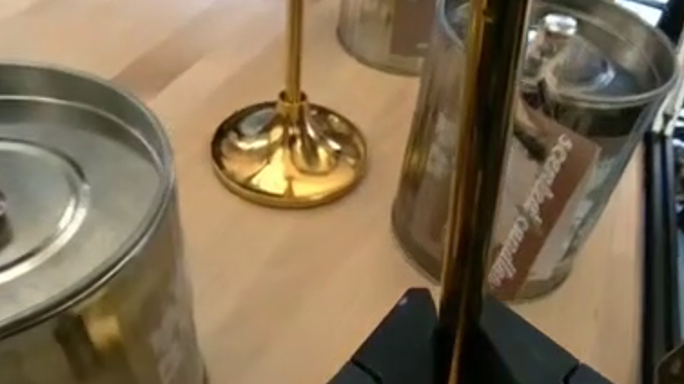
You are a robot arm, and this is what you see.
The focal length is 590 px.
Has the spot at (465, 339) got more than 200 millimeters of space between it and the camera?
No.
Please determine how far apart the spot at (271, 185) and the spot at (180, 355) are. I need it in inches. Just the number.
4.2
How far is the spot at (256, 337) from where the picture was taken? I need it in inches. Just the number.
7.5
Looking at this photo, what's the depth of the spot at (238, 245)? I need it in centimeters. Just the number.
21.8
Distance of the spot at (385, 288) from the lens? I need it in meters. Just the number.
0.207
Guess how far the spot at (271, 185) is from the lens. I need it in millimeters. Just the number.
236
